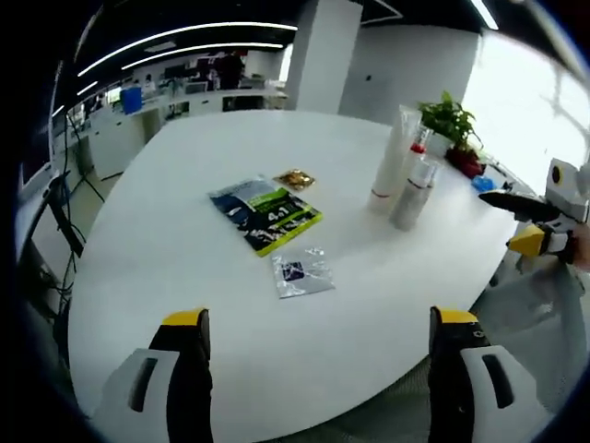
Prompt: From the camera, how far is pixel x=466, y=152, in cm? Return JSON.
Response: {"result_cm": 74.6}

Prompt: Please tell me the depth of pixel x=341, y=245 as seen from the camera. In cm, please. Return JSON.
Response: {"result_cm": 25.4}

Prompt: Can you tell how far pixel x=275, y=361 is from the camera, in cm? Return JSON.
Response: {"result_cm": 13.8}

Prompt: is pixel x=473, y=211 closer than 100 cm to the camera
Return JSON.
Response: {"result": true}

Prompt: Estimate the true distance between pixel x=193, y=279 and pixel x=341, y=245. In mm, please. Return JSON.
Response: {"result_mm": 187}

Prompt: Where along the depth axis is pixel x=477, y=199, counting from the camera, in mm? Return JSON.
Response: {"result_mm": 541}

